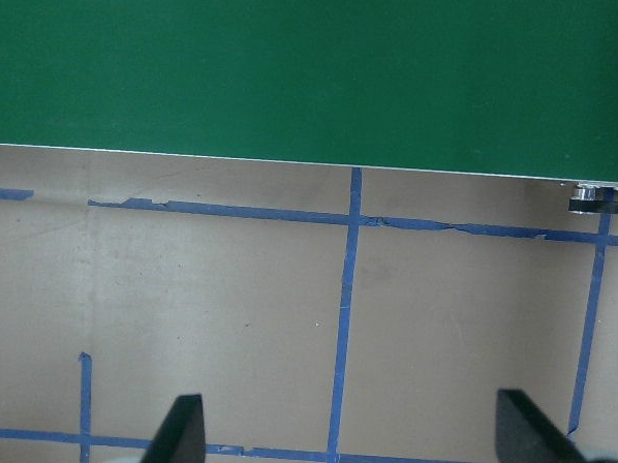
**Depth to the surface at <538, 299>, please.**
Approx. 0.461m.

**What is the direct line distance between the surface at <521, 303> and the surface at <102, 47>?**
Approx. 0.429m.

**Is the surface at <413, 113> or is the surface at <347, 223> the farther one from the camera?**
The surface at <347, 223>.

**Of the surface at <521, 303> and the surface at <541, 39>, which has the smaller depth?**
The surface at <541, 39>.

